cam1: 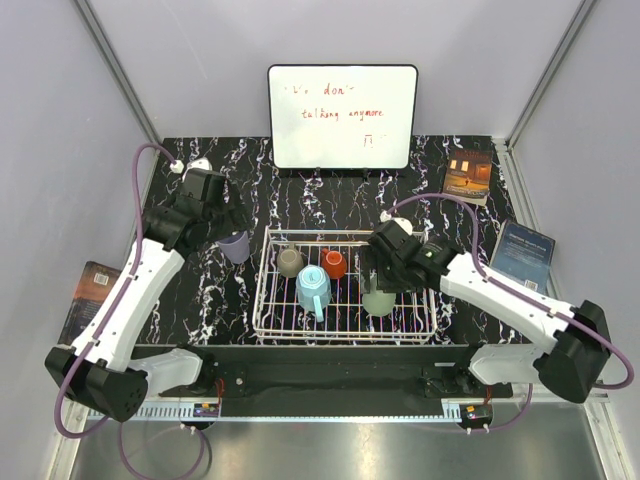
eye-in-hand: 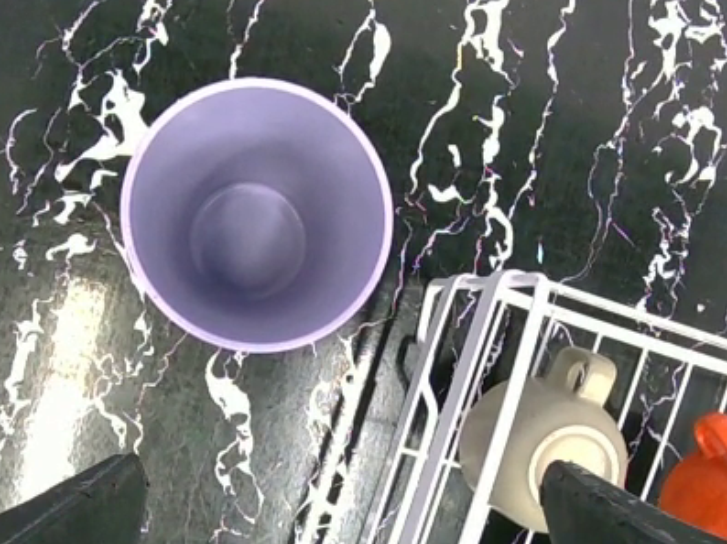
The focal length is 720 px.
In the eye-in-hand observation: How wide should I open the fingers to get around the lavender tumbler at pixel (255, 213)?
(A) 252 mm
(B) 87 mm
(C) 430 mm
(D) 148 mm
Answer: B
